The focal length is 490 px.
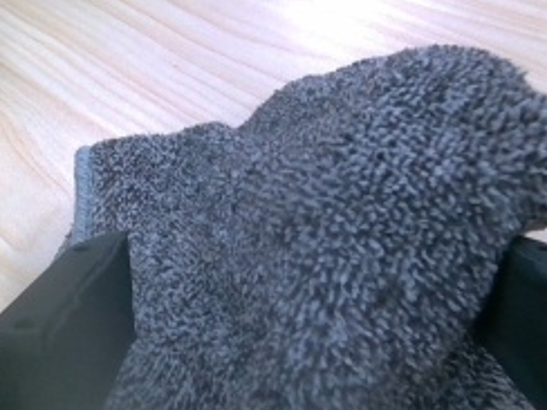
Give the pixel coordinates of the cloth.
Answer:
(326, 187)

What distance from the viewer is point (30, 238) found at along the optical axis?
18.0cm

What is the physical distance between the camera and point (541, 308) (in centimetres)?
7.9

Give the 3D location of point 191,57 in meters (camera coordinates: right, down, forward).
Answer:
(-0.038, -0.067, 0.225)

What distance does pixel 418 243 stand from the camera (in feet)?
0.281

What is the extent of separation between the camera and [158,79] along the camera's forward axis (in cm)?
21.9

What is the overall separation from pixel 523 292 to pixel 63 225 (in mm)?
157

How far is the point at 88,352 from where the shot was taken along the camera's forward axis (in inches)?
3.02

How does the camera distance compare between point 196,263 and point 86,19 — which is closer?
point 196,263

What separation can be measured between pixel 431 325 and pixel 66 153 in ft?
0.552

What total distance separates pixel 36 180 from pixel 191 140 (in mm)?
69

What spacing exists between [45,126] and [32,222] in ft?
0.161

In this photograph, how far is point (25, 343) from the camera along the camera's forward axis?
0.063 meters

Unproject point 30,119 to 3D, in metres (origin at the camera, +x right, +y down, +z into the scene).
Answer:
(-0.107, -0.038, 0.213)

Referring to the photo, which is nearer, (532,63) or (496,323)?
(496,323)

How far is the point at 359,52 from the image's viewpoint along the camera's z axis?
0.217 metres

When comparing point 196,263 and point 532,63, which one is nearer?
point 196,263

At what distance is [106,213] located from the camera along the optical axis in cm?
16.8
